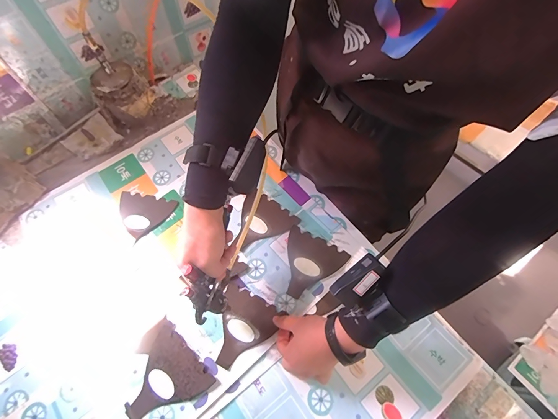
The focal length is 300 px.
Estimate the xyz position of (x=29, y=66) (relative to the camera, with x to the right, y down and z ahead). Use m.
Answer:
(-0.487, -0.279, 0.587)

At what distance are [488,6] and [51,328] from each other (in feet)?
2.348

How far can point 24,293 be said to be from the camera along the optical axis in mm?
554

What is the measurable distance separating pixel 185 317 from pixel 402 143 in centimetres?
44.5

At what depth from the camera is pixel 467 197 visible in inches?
13.73

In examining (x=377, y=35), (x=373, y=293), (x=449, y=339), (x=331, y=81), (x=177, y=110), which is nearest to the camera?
(x=377, y=35)

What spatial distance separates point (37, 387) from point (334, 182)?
0.599 metres

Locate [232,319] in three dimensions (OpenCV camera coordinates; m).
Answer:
(-0.081, 0.190, 0.519)

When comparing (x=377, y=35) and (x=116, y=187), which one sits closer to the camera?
(x=377, y=35)

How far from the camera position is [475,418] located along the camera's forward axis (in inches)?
18.47

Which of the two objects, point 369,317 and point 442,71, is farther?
point 369,317

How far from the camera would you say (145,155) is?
686mm

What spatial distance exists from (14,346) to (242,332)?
15.53 inches

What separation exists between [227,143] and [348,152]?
190 mm

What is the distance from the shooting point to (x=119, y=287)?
551 millimetres

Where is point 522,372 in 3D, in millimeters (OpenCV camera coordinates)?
(630, 423, 780)

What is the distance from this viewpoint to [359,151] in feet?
1.469

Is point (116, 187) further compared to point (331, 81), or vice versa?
point (116, 187)

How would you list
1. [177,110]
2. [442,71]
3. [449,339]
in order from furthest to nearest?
[177,110]
[449,339]
[442,71]

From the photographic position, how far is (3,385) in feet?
1.614

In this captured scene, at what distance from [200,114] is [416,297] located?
34.6 centimetres

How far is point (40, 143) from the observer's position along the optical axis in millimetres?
675

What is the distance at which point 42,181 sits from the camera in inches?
25.21
